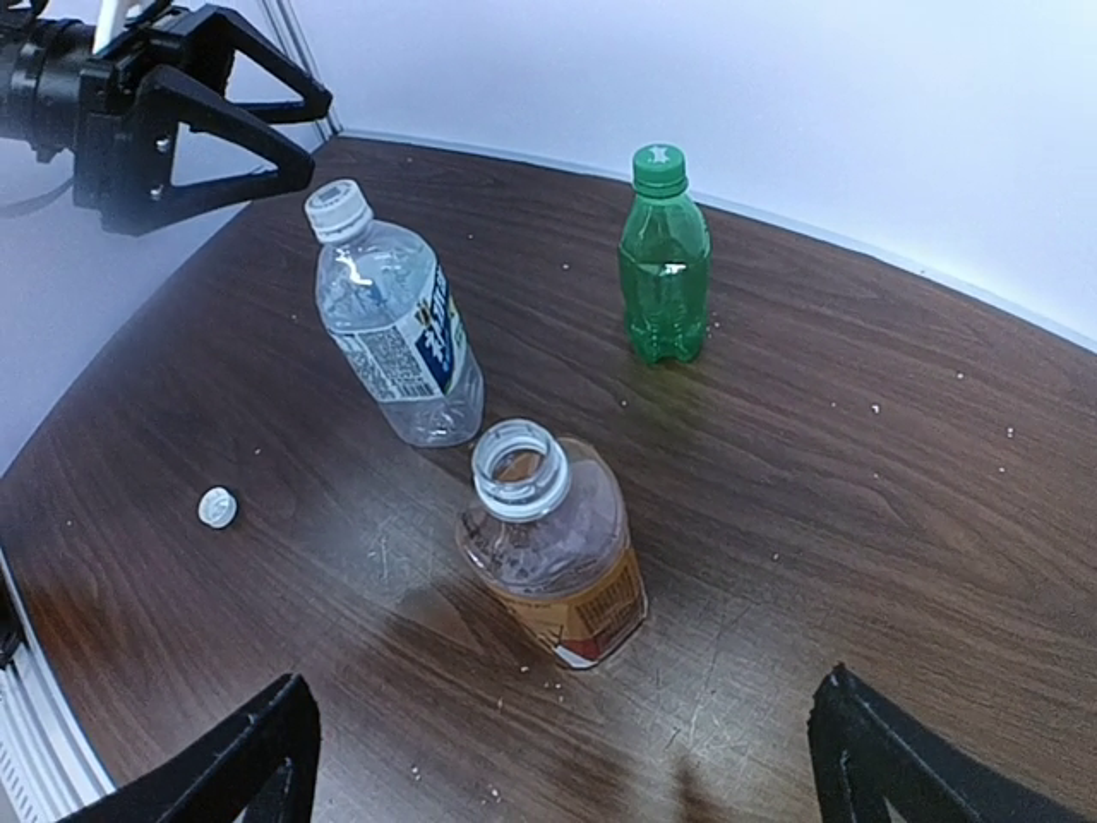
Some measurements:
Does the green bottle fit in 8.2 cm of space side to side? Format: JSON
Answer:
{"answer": true}
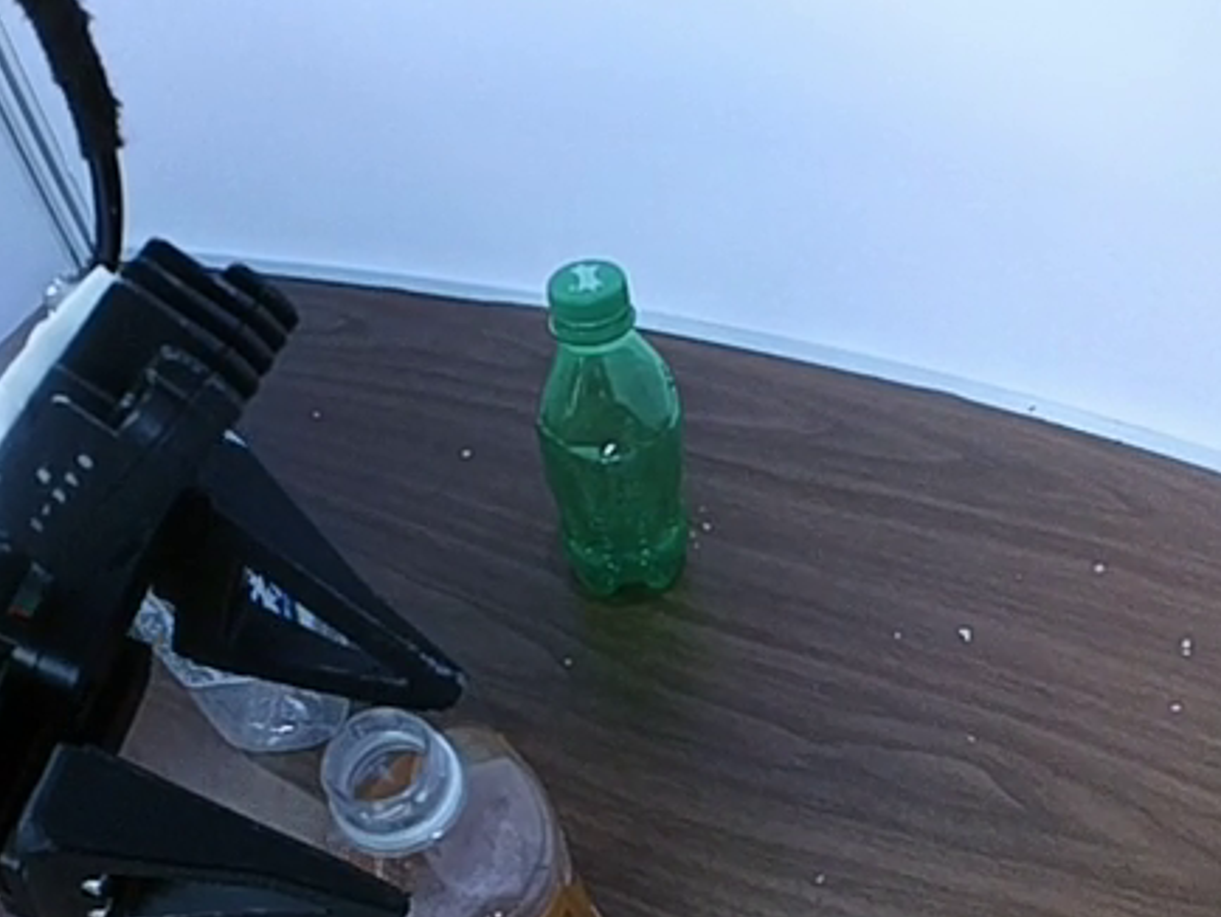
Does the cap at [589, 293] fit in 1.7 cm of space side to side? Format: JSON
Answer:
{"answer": false}
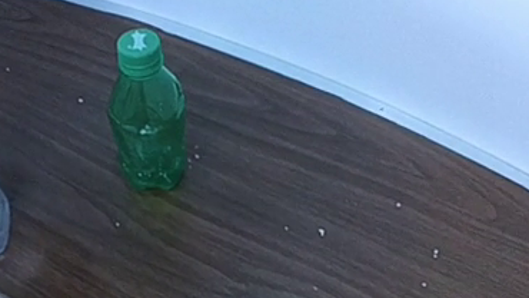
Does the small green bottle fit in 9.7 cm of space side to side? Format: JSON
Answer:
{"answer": true}
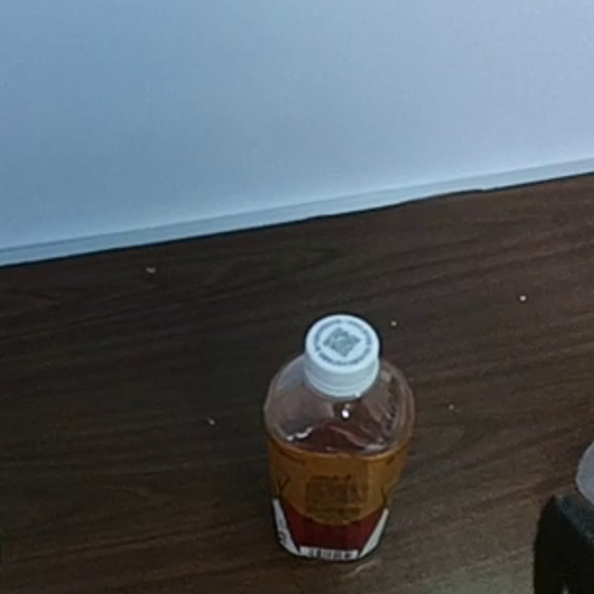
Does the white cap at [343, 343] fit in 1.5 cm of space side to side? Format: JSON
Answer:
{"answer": false}
